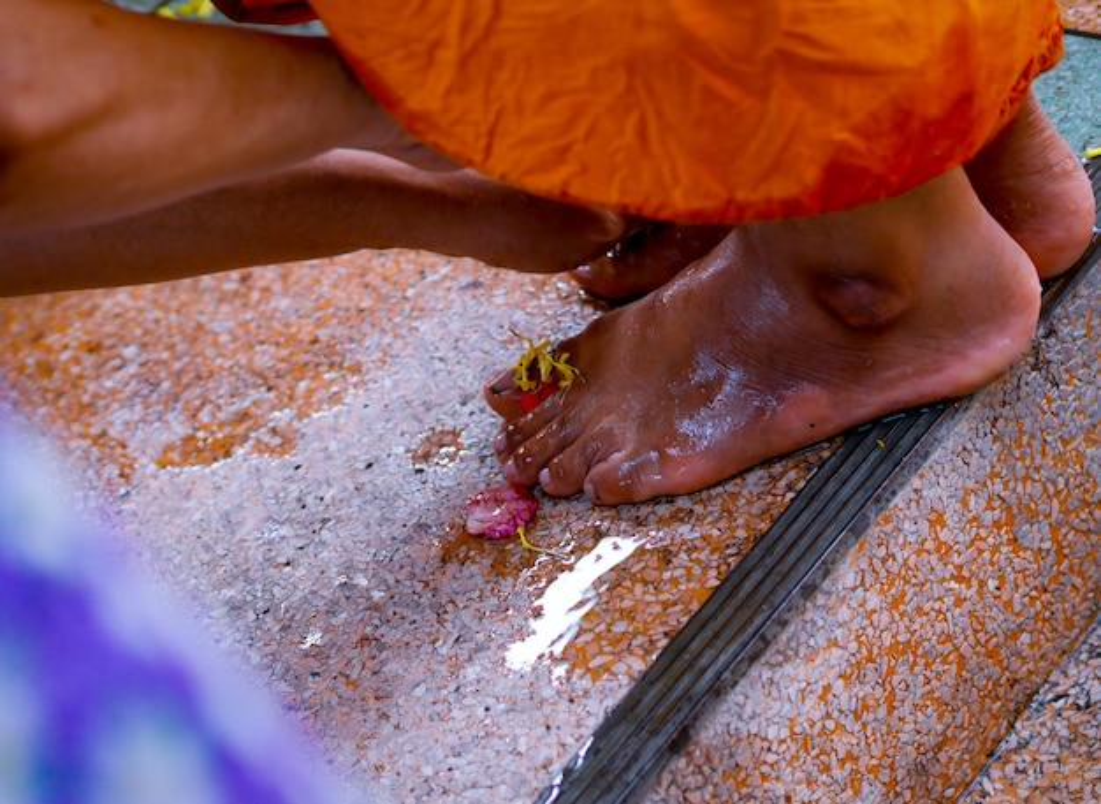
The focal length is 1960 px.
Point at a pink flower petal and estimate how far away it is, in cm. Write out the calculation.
Pixel: (500, 511)
Edges: (466, 523), (535, 498)
Size in pixels = √((535 - 466)² + (523 - 498)²) = 73 px
Actual size ≈ 3.2 cm
Distance = focal length × actual size / size in pixels = 1960 × 3.2 / 73 = 85.9 cm
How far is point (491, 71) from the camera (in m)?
0.69
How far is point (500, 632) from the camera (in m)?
0.81
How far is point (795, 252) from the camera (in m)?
0.81
